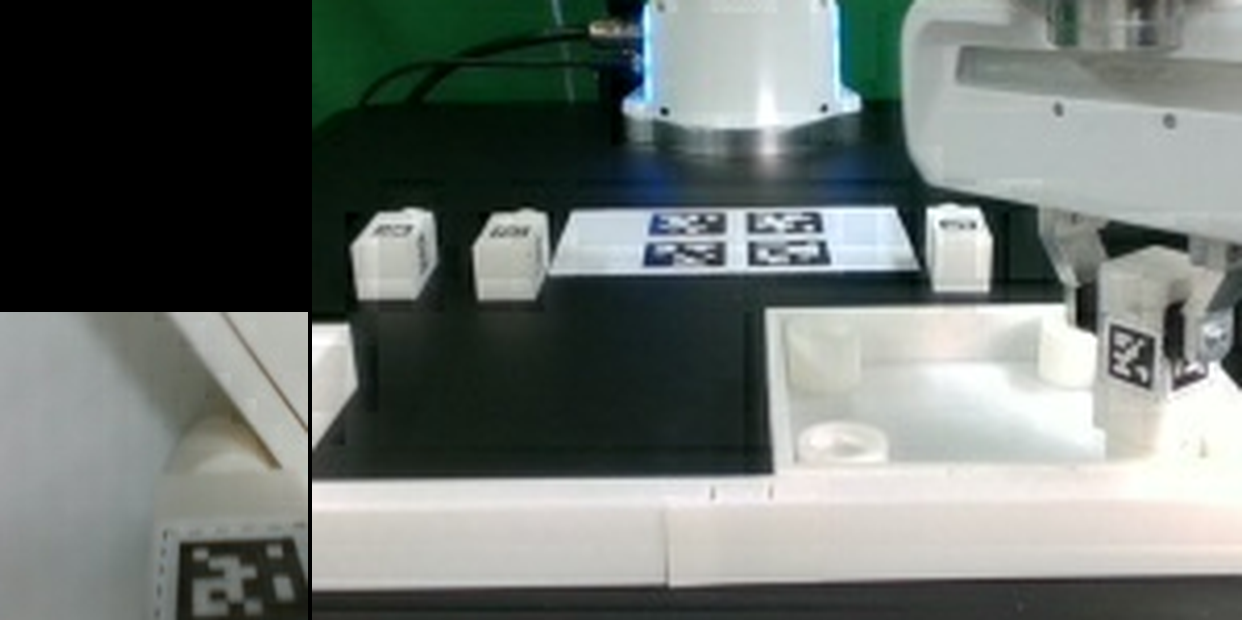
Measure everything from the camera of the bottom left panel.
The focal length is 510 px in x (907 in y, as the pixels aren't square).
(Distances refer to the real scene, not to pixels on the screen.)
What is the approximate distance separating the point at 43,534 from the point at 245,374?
6.4 cm

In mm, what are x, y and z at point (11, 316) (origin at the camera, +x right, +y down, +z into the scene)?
(-36, -21, 137)

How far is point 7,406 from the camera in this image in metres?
0.140

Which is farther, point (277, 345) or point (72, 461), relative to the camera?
point (72, 461)

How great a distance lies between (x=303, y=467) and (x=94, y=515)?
59mm

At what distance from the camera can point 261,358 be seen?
11.2 centimetres

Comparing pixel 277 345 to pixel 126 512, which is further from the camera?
pixel 126 512

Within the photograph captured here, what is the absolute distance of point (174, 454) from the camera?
0.136m

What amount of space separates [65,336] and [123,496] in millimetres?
28

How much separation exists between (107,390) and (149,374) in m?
0.011

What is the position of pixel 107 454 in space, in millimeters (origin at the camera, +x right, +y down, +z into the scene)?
(-13, -2, 140)

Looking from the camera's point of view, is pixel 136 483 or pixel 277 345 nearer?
pixel 277 345

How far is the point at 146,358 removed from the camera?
0.137m

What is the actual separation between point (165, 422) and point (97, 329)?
2.2cm

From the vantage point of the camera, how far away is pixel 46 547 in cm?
14.4

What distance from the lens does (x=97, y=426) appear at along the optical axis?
14.0cm

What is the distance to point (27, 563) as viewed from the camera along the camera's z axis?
0.145 m

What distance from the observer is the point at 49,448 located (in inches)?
5.54

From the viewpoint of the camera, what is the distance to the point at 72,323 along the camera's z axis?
0.447ft

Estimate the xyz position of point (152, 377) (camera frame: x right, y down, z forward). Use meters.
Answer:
(0.000, -0.013, 0.137)

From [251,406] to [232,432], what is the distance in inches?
0.52
